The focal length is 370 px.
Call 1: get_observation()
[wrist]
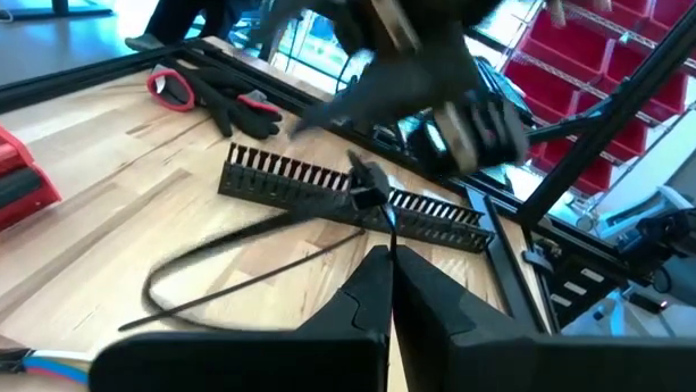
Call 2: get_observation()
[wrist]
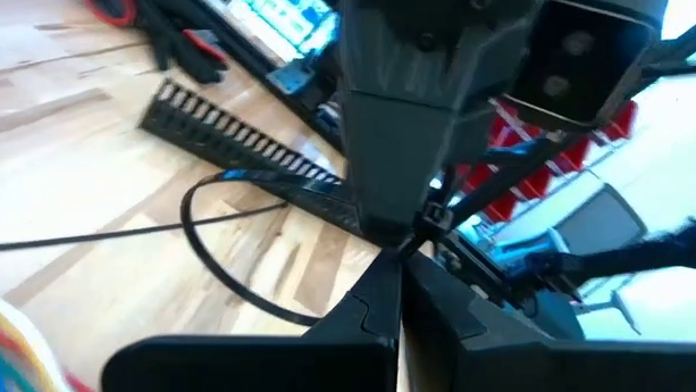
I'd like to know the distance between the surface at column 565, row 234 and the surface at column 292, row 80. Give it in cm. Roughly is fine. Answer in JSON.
{"estimate_cm": 168}
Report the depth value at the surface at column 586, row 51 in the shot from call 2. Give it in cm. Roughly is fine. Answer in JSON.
{"estimate_cm": 14}
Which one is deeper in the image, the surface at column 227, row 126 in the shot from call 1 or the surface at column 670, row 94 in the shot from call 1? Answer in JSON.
{"estimate": "surface at column 670, row 94 in the shot from call 1"}
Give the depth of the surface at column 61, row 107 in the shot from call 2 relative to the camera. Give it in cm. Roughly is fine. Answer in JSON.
{"estimate_cm": 36}
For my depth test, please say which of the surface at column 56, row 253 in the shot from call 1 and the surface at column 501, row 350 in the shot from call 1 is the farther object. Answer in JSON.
{"estimate": "surface at column 56, row 253 in the shot from call 1"}
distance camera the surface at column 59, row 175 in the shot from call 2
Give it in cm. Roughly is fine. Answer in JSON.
{"estimate_cm": 32}
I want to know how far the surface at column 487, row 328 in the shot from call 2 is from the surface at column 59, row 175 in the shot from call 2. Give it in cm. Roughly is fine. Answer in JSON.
{"estimate_cm": 37}
